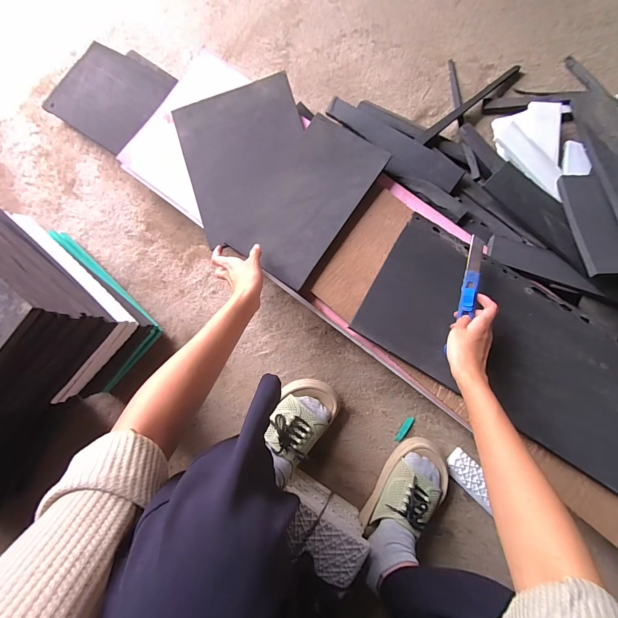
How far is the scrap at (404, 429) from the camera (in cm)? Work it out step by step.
Edge pixels: (412, 416), (397, 442)
Real size ~ 5.4 cm
Apparent size = sqrt((412 - 397)**2 + (442 - 416)**2) = 30 px
Focal length ~ 310 px
Depth = focal length * real size / apparent size = 310 * 5.4 / 30 = 55.8 cm
